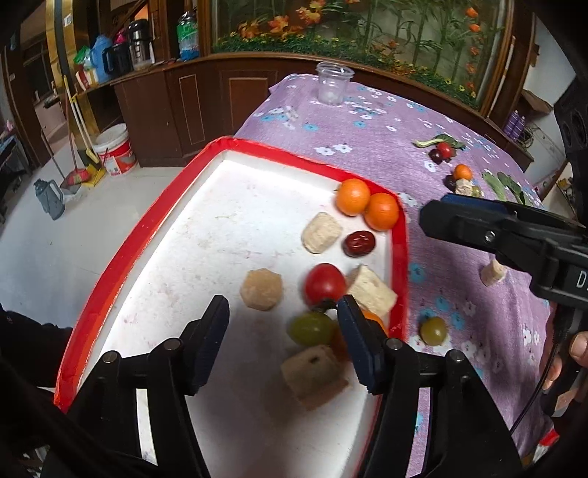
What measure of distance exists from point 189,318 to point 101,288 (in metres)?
0.069

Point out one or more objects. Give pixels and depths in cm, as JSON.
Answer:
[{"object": "green grape", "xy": [312, 328], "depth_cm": 12.9}, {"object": "red-rimmed tray", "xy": [121, 254], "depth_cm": 13.3}, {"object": "red tomato", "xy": [324, 285], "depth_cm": 14.1}, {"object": "beige chunk", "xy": [261, 289], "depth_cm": 14.2}]

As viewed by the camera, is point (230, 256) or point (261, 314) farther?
point (230, 256)

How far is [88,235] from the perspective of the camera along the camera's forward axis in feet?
3.450

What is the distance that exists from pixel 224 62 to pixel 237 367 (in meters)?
1.379

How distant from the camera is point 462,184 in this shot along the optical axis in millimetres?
253

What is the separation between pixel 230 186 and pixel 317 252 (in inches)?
4.24

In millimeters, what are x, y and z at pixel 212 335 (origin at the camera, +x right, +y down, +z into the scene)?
(-30, 40, 88)

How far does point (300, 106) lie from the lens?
384 millimetres

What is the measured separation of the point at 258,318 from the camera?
0.149 meters

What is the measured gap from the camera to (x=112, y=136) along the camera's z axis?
119.8cm

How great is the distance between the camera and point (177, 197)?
0.182 meters

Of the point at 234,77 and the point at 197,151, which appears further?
the point at 197,151

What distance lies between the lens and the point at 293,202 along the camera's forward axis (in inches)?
8.45

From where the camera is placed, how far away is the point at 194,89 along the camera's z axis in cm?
104.3

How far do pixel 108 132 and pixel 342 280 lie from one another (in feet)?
6.399

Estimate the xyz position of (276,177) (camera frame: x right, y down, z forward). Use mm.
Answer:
(-7, -67, 233)

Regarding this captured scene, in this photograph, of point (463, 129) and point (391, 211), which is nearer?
point (391, 211)
